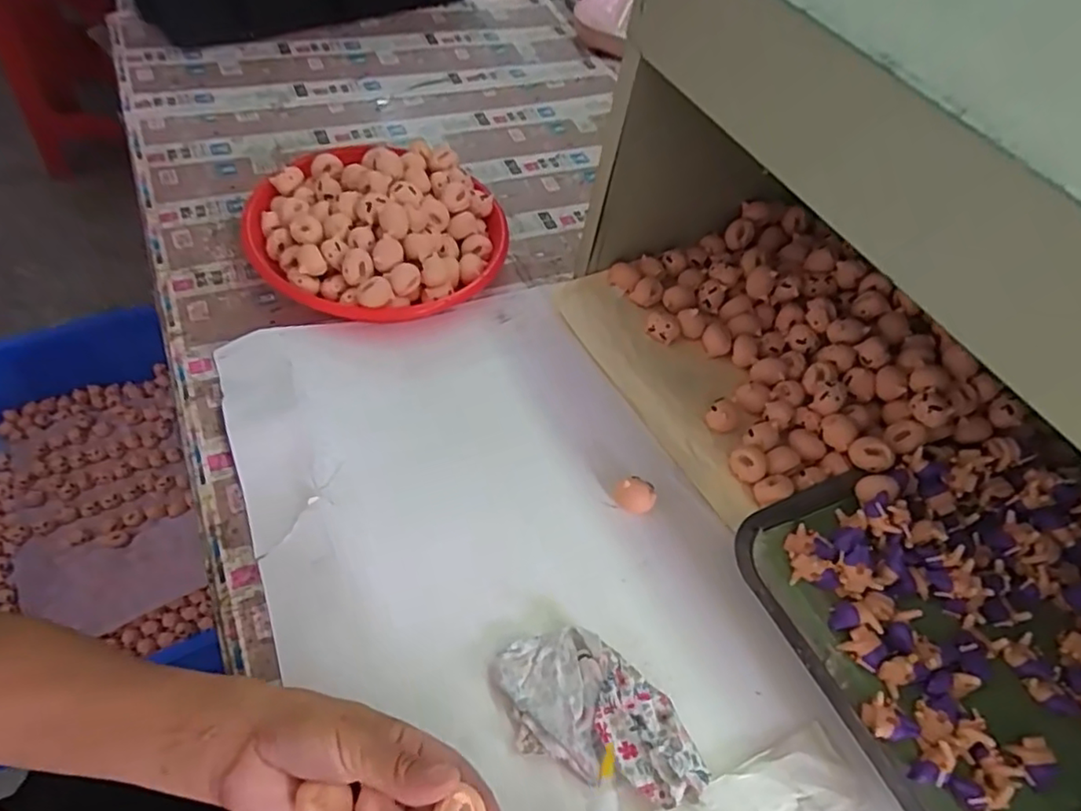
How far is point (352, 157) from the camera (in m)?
0.54
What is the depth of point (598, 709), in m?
0.37
